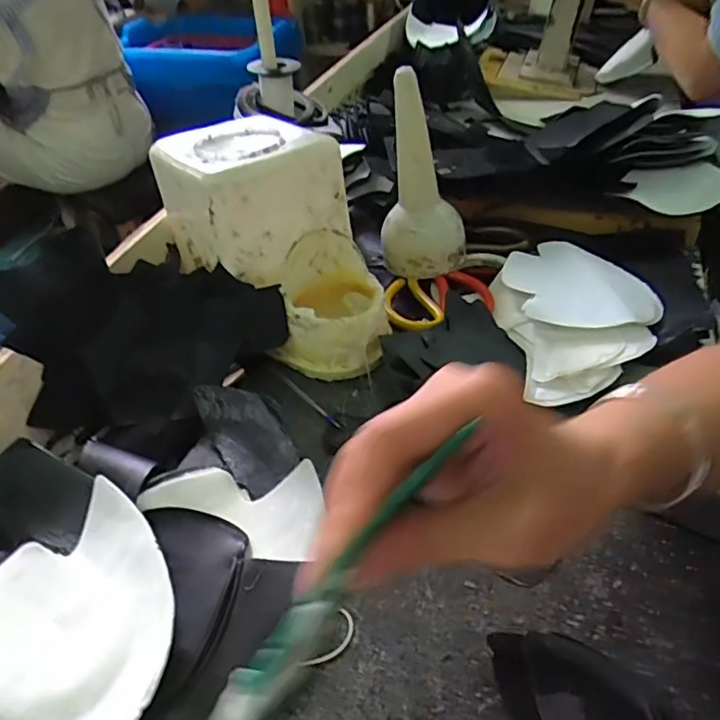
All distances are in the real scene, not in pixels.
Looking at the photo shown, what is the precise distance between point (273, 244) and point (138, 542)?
0.275 metres

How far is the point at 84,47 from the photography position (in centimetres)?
134.6

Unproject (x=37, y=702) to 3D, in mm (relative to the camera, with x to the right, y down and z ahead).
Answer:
(-173, 184, 304)

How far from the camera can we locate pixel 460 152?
67.1cm

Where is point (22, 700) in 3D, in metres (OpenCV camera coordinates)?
(-0.182, 0.184, 0.306)

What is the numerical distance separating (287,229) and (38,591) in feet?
1.098

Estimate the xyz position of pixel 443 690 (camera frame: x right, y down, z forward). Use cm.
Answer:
(4.6, 18.2, 31.3)

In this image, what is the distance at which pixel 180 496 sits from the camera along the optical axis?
1.270 ft

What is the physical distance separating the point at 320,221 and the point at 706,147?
1.533ft

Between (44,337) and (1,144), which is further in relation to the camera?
(1,144)

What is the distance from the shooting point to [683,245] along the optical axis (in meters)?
0.630

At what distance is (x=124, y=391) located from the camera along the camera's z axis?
479 mm

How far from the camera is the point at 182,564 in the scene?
1.160 feet

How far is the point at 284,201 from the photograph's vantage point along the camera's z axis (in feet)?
1.640

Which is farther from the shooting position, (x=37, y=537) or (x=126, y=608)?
(x=37, y=537)

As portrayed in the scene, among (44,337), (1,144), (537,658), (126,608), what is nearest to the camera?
(537,658)

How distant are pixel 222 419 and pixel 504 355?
24.9 centimetres

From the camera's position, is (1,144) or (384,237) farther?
(1,144)

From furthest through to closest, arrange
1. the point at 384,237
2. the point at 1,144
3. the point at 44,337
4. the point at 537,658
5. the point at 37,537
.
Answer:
the point at 1,144
the point at 384,237
the point at 44,337
the point at 37,537
the point at 537,658

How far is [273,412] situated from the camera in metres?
0.474

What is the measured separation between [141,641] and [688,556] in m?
0.333

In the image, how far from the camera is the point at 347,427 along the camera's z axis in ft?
1.481

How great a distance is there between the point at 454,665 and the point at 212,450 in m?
0.233
